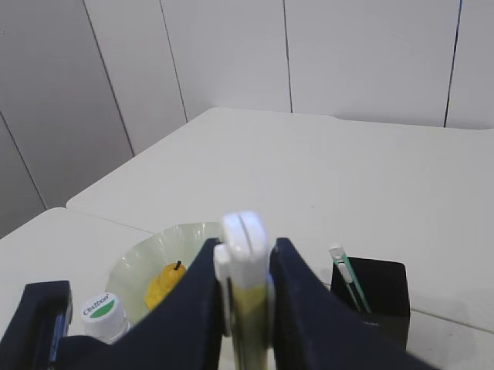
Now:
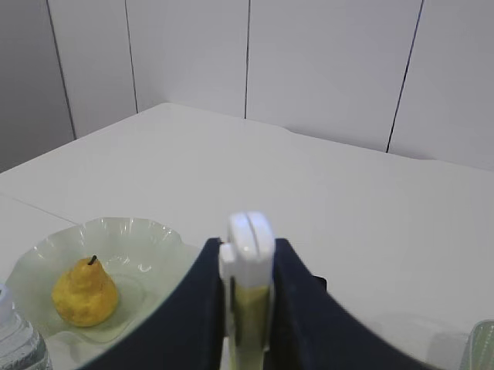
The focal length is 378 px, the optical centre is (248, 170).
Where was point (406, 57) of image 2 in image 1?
[453, 25]
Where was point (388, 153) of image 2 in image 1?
[445, 128]
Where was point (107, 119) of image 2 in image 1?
[160, 131]
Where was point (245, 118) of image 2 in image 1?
[291, 112]
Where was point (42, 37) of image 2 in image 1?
[91, 63]
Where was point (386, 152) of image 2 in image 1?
[443, 126]
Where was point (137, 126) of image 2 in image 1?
[190, 134]
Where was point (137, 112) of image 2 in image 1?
[186, 121]
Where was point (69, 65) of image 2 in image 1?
[118, 85]
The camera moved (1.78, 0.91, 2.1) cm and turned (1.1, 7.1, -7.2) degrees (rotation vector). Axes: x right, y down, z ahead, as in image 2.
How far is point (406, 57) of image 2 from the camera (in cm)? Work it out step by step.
In image 1: (453, 25)
Lens distortion: small
Corrected for the turn = (453, 25) rotated by (-1.1, -7.1, 7.2) degrees = (410, 64)
Shift in y = 64 - 57 = 7 px, too small to triangulate
Depth by eye ≈ 84.6 cm
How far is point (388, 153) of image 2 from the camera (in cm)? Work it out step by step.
In image 1: (445, 128)
Lens distortion: small
Corrected for the turn = (445, 128) rotated by (-1.1, -7.1, 7.2) degrees = (392, 158)
Shift in y = 158 - 153 = 5 px, too small to triangulate
Depth by eye ≈ 93.8 cm
